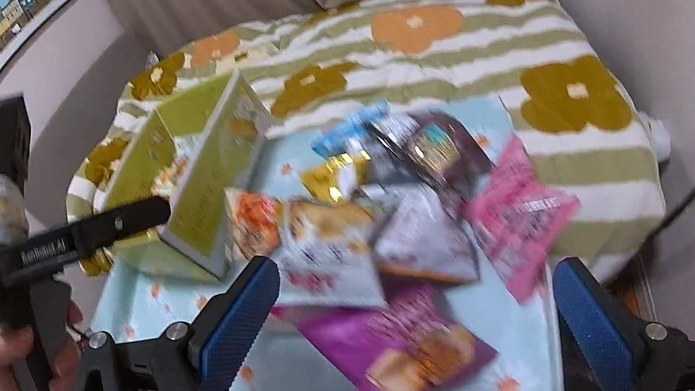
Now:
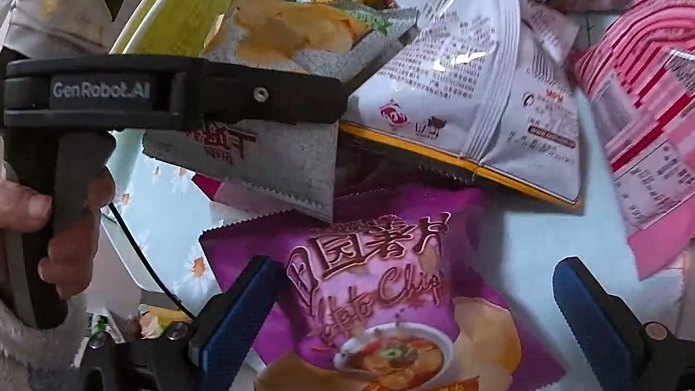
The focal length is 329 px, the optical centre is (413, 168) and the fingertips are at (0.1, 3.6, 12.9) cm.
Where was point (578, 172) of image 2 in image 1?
[474, 265]
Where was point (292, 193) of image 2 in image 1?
[359, 299]
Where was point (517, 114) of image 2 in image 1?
[445, 247]
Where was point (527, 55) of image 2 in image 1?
[445, 221]
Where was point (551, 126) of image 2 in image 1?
[460, 248]
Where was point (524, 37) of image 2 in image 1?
[442, 213]
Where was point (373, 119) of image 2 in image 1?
[386, 261]
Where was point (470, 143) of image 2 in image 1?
[428, 265]
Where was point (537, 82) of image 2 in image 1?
[450, 232]
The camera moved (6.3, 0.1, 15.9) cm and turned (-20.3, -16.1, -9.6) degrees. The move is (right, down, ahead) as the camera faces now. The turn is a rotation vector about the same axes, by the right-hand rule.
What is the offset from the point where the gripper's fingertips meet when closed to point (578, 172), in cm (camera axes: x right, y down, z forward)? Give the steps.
Match in image 1: (474, 265)
Lens distortion: too large to triangulate
Depth by eye ≈ 12.8 cm
Right of the camera ≈ 7.1 cm
Down from the camera ≈ 0.2 cm
Offset = (right, down, depth) - fingertips = (7.1, 0.2, 12.8) - (0.1, 3.6, 12.9) = (7.0, -3.4, -0.1) cm
Between the fingers? no
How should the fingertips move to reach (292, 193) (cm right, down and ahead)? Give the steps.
Match in image 1: (359, 299)
Lens distortion: small
Corrected for the turn = (359, 299) rotated by (20.3, 16.1, 9.6) degrees = (443, 173)
Disparity in x = 443 - 292 = 151 px
Pixels from centre = 443 - 413 = 30 px
Depth = (focal length × move right - pixels from centre × move ahead) / disparity = (329 × 6.3 - 30 × 15.9) / 151 = (2072.7 - 477) / 151 = 1595.7 / 151 = 10.6 cm
Right of the camera = (x - centre x) × depth / focal length = (292 - 413) × 10.6 / 329 = -3.9 cm
Down from the camera = (y - centre y) × depth / focal length = (193 - 168) × 10.6 / 329 = 0.8 cm
Offset = (right, down, depth) - fingertips = (-3.9, 0.8, 10.6) - (0.1, 3.6, 12.9) = (-4.0, -2.8, -2.3) cm
Between the fingers? no
